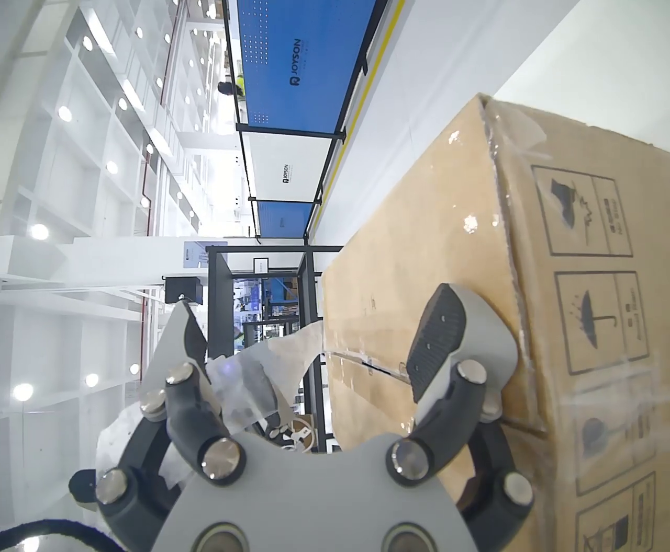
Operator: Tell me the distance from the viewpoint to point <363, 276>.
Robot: 213 mm
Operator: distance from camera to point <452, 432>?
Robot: 63 mm
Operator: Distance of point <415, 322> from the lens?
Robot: 137 mm
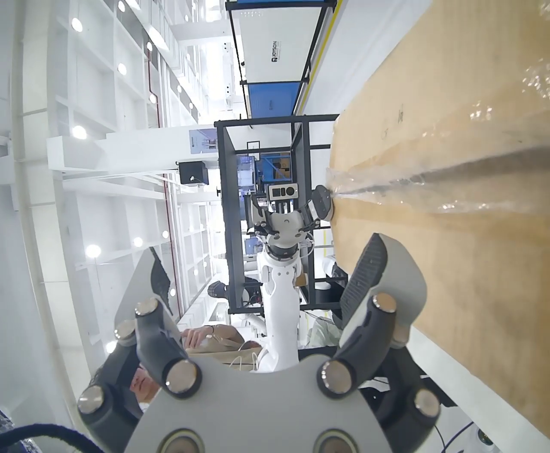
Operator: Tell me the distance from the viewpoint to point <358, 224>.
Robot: 261 mm
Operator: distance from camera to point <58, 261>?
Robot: 2866 mm
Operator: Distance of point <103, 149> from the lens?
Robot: 3428 mm
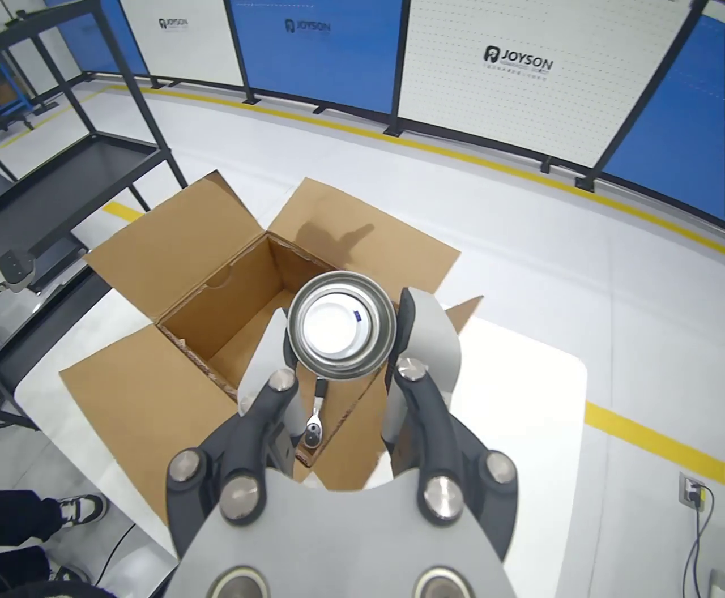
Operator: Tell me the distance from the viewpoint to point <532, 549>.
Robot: 351 mm
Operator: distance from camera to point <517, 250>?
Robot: 1526 mm
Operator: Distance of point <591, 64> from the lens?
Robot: 1382 mm
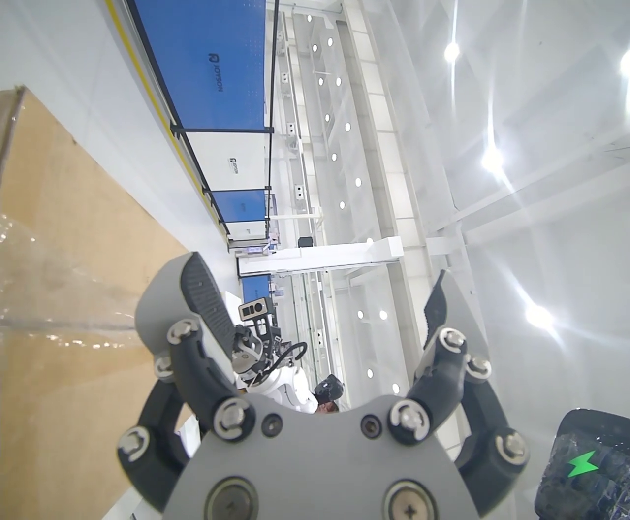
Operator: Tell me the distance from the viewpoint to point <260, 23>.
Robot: 1724 mm
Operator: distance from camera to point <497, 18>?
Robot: 2953 mm
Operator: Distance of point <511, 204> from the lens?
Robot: 3340 mm
